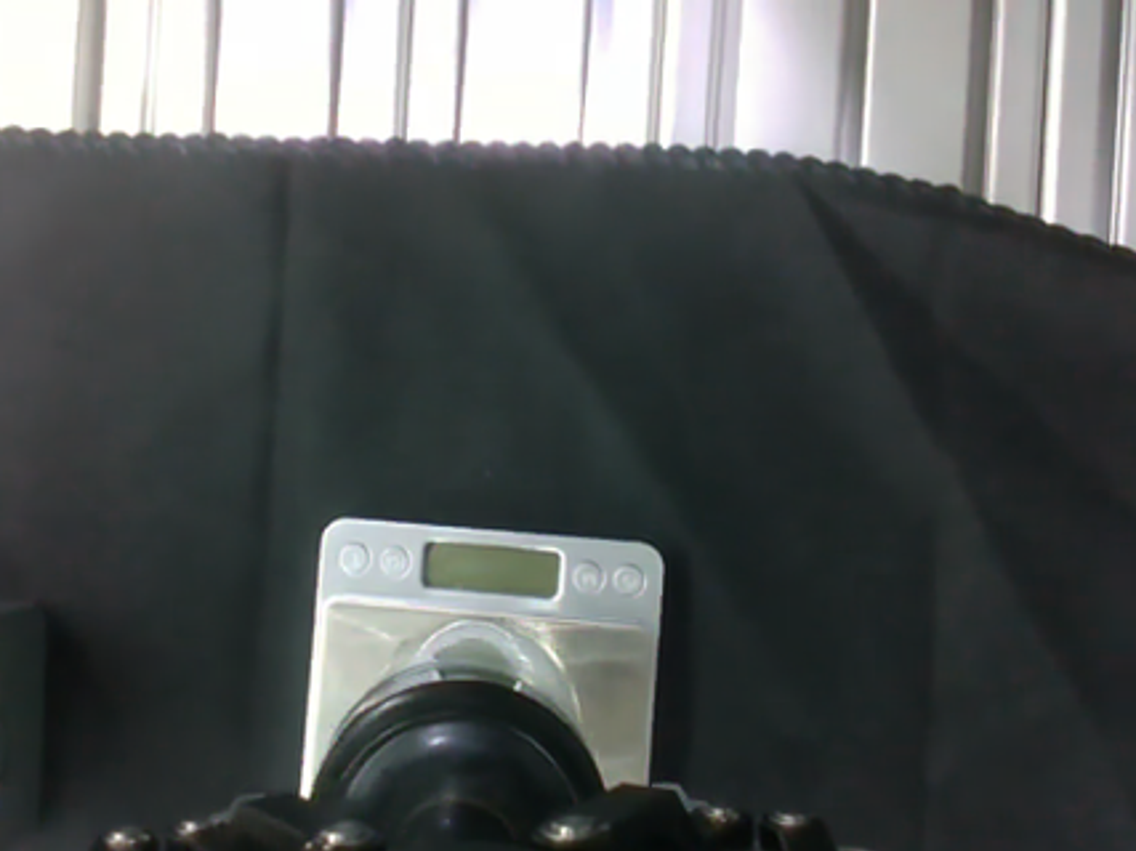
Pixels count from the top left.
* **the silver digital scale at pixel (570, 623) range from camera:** 373 millimeters
